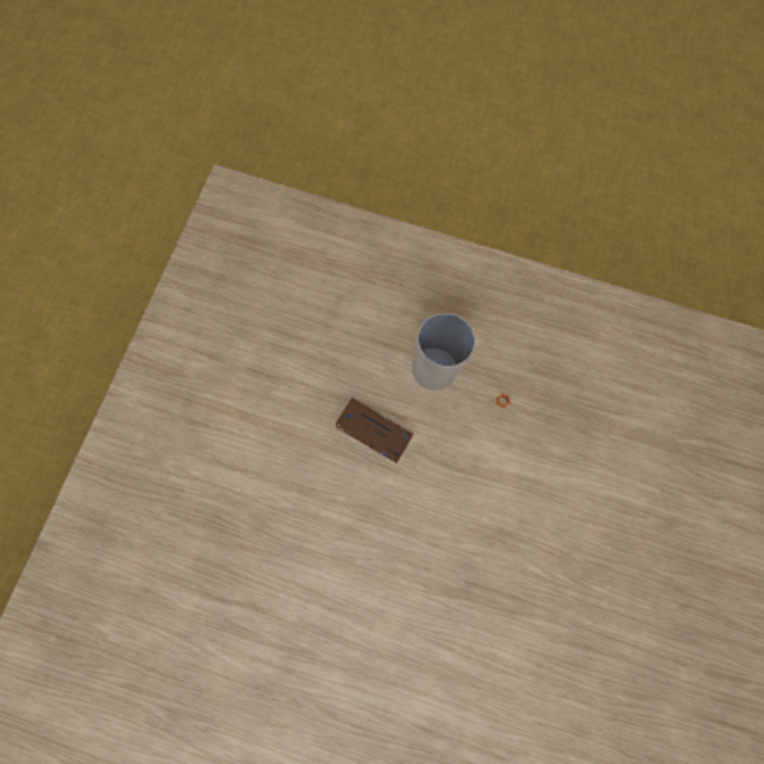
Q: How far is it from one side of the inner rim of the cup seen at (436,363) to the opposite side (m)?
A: Around 0.065 m.
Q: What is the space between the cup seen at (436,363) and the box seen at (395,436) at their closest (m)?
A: Around 0.065 m.
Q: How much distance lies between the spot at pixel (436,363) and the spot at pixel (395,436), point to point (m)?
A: Around 0.122 m.
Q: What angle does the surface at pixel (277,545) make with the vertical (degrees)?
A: Around 90 deg.
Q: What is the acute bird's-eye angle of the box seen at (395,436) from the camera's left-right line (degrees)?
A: Around 30 deg.
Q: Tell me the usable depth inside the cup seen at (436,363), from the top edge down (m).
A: Around 0.103 m.
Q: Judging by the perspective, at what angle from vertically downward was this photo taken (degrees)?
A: Around 18 deg.
